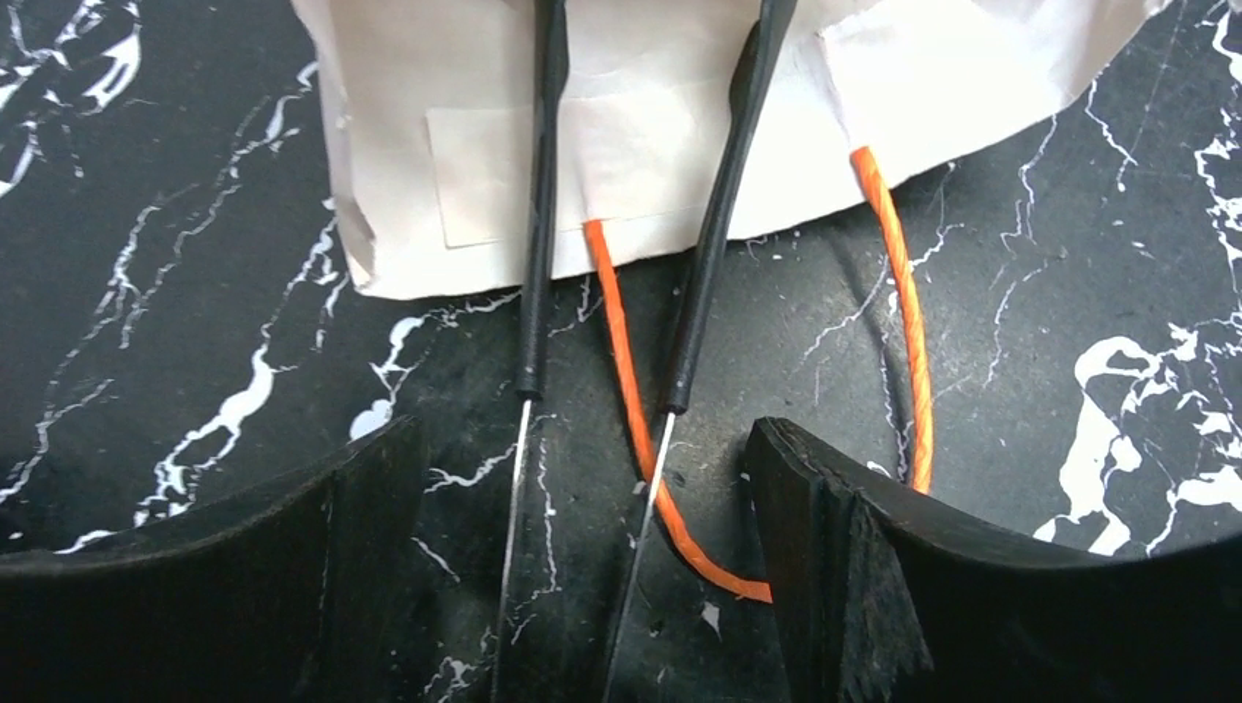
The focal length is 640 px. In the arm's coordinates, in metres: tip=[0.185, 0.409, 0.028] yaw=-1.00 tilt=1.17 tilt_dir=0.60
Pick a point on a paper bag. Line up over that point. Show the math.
Paper bag: at (916, 79)
Where the gripper would land: (590, 440)
Offset right in the picture ≈ 0.086 m
Offset up in the picture ≈ 0.091 m
Picture right, in the arm's axes = (cos(yaw), sin(yaw)) = (cos(-1.00), sin(-1.00)) = (0.540, -0.841)
Picture up, in the arm's axes = (-sin(yaw), cos(yaw)) = (0.841, 0.540)
Move = offset right · picture right + offset up · picture up = 0.086 · (0.540, -0.841) + 0.091 · (0.841, 0.540) = (0.123, -0.023) m
New position = tip + move = (0.185, 0.409) + (0.123, -0.023) = (0.308, 0.386) m
Distance to move = √(0.123² + (-0.023)²) = 0.125 m
Lined up before the move (within 0.02 m)? 0.125 ≥ 0.02, so no
